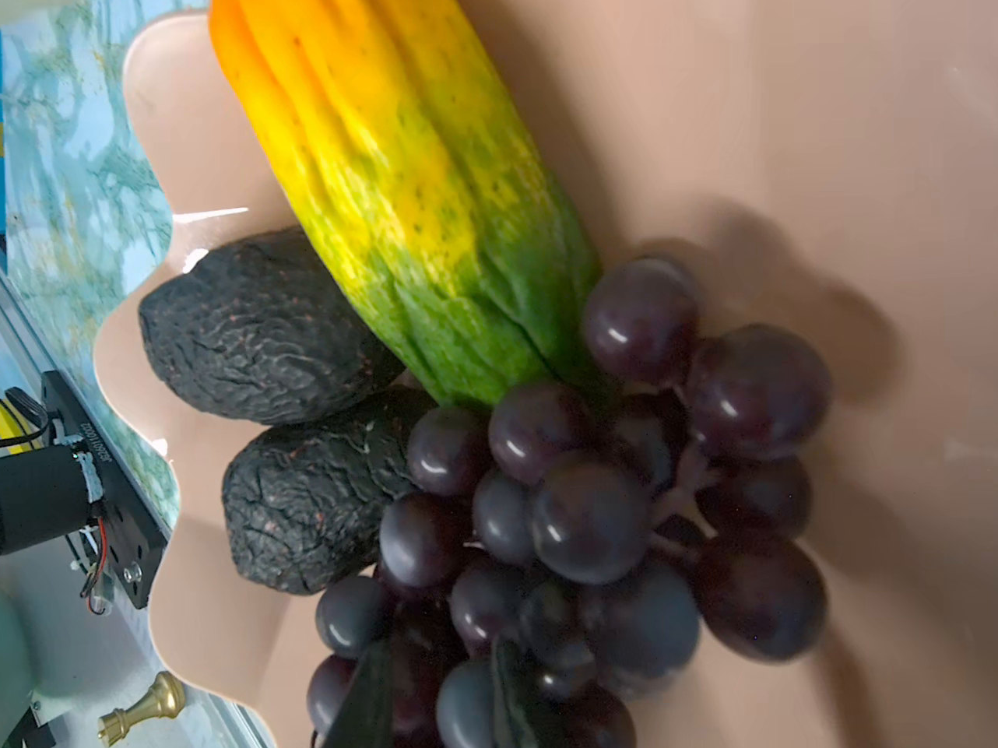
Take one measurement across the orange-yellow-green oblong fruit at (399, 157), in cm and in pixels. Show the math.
Physical size ≈ 4.2 cm
Opposite edges: (298, 214), (509, 96)
Size in the image = √((509 − 298)² + (214 − 96)²) = 242 px
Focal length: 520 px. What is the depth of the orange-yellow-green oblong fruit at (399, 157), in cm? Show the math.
Depth = focal length × physical size / size in the image = 520 × 4.2 / 242 = 9.0 cm
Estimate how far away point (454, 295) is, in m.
0.092
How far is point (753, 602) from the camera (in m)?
0.075
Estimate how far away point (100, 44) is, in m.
0.301
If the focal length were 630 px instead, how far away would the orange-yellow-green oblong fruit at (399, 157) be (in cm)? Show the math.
Depth = focal length × physical size / size in the image = 630 × 4.2 / 242 = 10.9 cm
